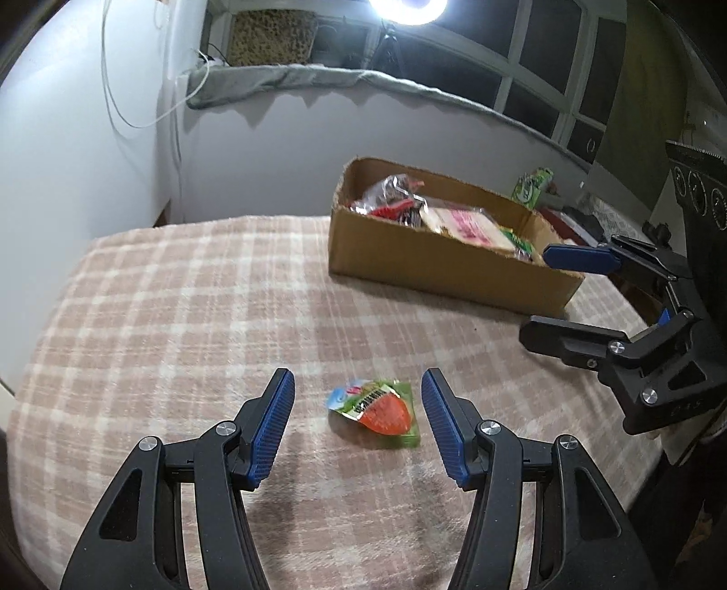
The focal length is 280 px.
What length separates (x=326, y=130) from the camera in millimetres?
588

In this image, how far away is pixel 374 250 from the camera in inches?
8.67

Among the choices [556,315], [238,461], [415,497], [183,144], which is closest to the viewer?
[238,461]

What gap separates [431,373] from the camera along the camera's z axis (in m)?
0.112

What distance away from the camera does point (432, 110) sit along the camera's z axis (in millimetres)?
604

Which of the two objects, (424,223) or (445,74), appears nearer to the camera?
(424,223)

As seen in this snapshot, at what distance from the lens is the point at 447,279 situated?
0.232 m

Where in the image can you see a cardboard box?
[436, 268]

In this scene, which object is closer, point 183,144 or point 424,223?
point 424,223

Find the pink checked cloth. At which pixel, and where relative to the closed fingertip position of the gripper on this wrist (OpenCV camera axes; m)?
[181,308], offset (-0.138, -0.029, 0.057)

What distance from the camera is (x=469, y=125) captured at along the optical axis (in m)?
0.654

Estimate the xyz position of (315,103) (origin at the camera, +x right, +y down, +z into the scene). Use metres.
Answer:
(-0.102, -0.466, 0.532)

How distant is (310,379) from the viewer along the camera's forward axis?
0.557 ft

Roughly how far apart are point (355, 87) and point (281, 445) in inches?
27.83

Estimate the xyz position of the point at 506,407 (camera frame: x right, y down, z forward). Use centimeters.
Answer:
(10.8, 7.7, 17.3)

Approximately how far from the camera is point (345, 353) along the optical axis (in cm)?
18.9

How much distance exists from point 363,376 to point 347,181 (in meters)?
0.206

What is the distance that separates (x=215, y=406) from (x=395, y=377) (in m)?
0.117

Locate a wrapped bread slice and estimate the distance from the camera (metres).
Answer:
[463,224], 0.265 metres

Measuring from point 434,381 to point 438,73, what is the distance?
1.659m
